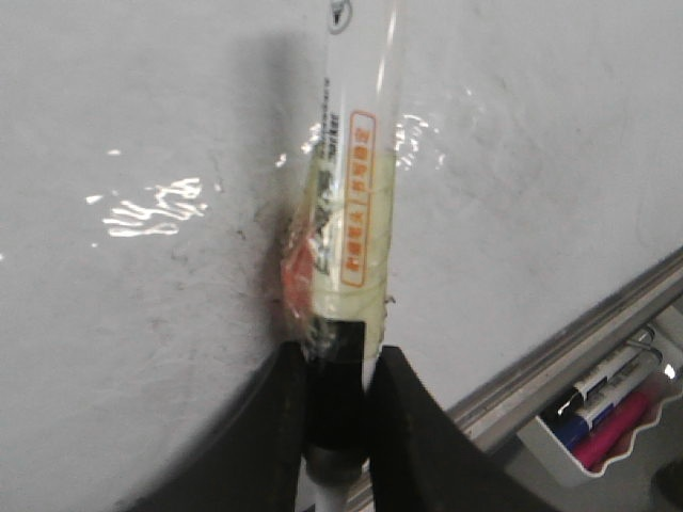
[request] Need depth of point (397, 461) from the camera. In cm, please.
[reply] 7.7 cm
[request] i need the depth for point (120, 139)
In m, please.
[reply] 0.104 m
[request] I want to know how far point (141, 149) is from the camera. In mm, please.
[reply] 106 mm
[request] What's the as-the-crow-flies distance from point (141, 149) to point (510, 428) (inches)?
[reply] 5.6 in
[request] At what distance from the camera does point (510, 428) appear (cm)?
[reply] 17.3 cm
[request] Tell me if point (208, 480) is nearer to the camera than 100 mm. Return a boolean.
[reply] True
